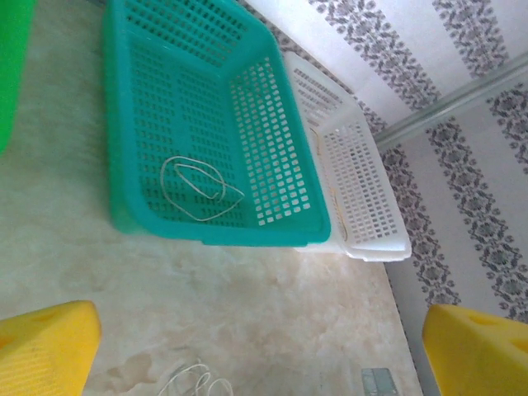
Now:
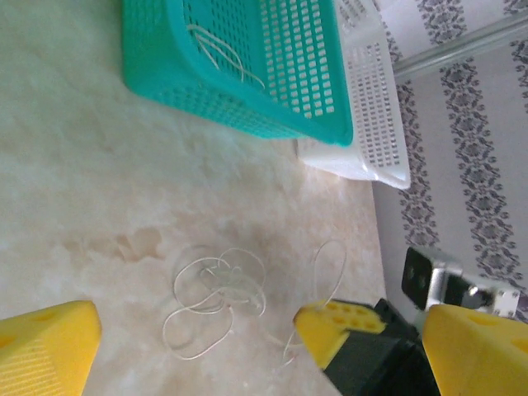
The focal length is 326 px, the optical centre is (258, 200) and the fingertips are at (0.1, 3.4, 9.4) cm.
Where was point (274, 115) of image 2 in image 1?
[237, 242]
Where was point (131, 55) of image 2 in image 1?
[116, 203]
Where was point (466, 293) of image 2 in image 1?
out of view
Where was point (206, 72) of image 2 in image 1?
[165, 231]
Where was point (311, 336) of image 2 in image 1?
out of view
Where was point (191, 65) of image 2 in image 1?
[151, 230]
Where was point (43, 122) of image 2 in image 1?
[41, 280]
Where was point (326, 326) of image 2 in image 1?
out of view
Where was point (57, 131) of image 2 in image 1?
[53, 284]
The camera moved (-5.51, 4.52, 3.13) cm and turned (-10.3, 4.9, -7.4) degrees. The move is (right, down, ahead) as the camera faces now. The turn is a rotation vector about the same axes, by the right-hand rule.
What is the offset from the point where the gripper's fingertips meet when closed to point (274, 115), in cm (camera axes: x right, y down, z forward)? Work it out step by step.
Same point in image 1: (237, 242)
Lens distortion: small
With the camera's turn undone = (237, 242) rotated by (10.3, -4.9, 7.4) degrees = (208, 179)
Shift in x = 208 - 274 = -66 px
Pixels from centre = 208 - 258 = -50 px
Depth = (focal length * move right - pixels from centre * move ahead) / shift = (326 * (-5.51) - (-50) * 3.13) / (-66) = (-1796.26 - (-156.5)) / (-66) = -1639.76 / (-66) = 24.8 cm
Right of the camera = (x - centre x) * depth / focal length = (274 - 258) * 24.8 / 326 = 1.2 cm
Down from the camera = (y - centre y) * depth / focal length = (115 - 200) * 24.8 / 326 = -6.5 cm
From the fingertips = (right, down, depth) - fingertips = (1.2, -6.5, 24.8) - (0.1, 3.4, 9.4) = (1.1, -9.9, 15.4) cm
Between the fingers? no
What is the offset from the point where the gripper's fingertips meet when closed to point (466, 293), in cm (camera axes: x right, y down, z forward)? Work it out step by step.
Same point in image 1: out of view, so can't triangulate
Estimated depth ~ 21.3 cm
Right of the camera ~ 13.8 cm
Down from the camera ~ 6.1 cm
From the fingertips = (right, down, depth) - fingertips = (13.8, 6.1, 21.3) - (0.1, 3.4, 9.4) = (13.7, 2.7, 11.9) cm
Between the fingers? no
